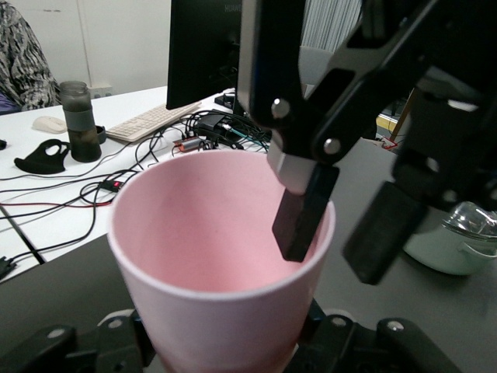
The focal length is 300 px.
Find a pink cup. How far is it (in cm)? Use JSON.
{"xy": [221, 303], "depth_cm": 7.1}
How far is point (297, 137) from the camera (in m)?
0.095
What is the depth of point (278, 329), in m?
0.085
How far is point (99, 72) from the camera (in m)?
2.165
